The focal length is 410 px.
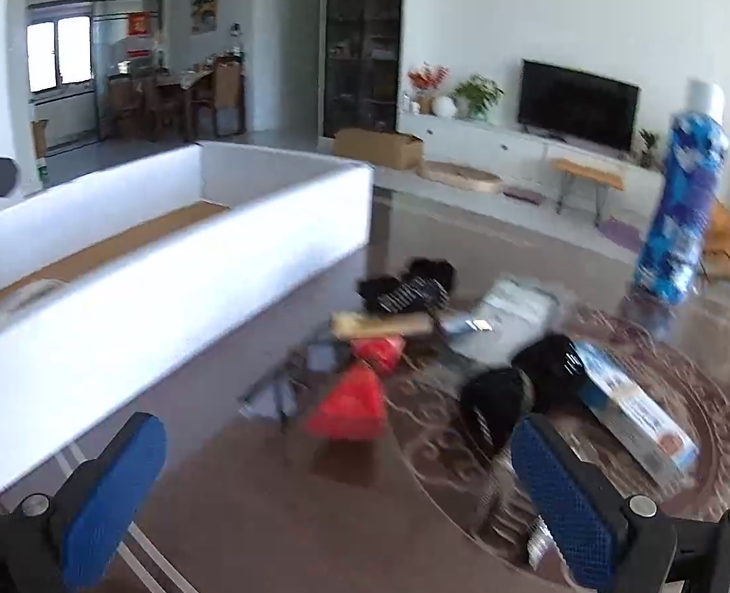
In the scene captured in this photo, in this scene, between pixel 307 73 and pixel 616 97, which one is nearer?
pixel 616 97

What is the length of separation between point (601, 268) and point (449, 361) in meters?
0.334

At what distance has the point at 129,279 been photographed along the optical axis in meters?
0.224

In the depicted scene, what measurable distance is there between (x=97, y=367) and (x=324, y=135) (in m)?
3.731

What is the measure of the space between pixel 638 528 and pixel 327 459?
20.1 centimetres

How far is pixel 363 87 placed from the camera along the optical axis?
127.21 inches

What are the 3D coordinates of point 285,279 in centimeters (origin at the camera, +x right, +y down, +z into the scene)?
(-7.5, -1.6, 37.9)

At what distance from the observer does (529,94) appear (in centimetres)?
255.1

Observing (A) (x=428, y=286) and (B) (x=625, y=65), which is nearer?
(A) (x=428, y=286)

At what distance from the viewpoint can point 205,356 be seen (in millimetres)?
307

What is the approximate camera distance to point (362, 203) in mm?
462

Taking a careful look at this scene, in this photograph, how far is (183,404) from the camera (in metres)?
0.260

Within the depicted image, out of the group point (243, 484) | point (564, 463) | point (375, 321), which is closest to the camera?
point (564, 463)

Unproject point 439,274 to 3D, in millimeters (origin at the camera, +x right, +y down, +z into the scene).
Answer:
(66, -19, 356)

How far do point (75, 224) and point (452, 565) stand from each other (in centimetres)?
55.4

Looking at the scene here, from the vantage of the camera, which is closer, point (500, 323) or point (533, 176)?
point (500, 323)

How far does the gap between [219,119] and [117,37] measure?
7.268 feet

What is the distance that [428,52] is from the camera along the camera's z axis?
2862mm

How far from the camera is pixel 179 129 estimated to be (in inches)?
159.04

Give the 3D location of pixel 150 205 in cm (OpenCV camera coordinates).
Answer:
(-31.7, -13.7, 53.8)

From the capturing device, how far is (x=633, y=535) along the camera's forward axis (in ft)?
0.188

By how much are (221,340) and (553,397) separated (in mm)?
260

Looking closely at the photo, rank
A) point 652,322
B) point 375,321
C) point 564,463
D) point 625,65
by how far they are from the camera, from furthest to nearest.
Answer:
1. point 625,65
2. point 652,322
3. point 375,321
4. point 564,463
